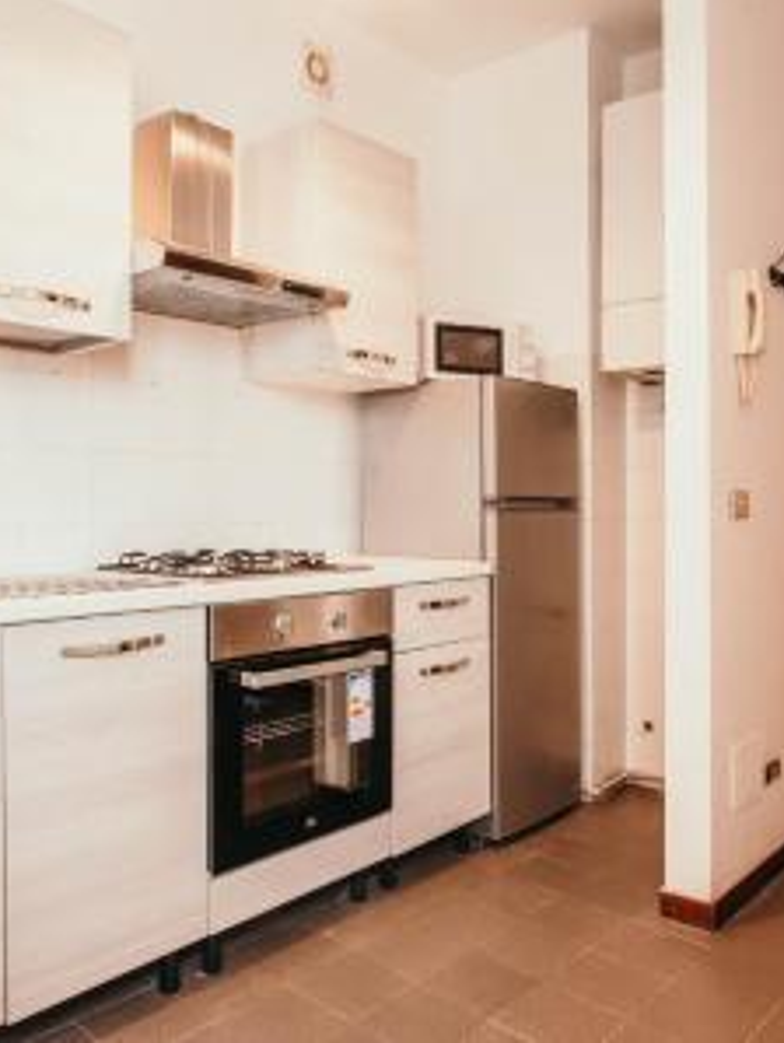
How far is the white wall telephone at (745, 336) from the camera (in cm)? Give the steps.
Edges: (748, 269), (748, 403)
Physical size across the line of sight ≈ 37.5 cm
Size in the image = 403 − 269 = 134 px
Focal length ≈ 930 px
Depth = focal length × physical size ÷ size in the image = 930 × 37.5 ÷ 134 = 260.3 cm
